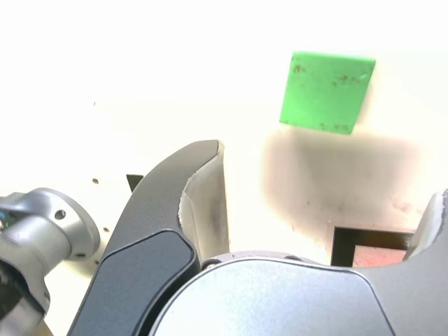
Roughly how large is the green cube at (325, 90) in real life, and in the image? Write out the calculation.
Real size ~ 3.9 cm
Edges: (287, 83), (363, 98)
Size in the image = sqrt((363 - 287)**2 + (98 - 83)**2) = 77 px
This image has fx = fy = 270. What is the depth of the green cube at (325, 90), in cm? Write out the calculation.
Distance from the camera = focal length * real size / size in the image = 270 * 3.9 / 77 = 13.7 cm
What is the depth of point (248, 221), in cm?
24.9
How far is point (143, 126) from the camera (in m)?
0.23
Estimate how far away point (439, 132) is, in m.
0.17
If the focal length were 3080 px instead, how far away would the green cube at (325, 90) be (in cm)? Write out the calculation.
Distance from the camera = focal length * real size / size in the image = 3080 * 3.9 / 77 = 156.0 cm
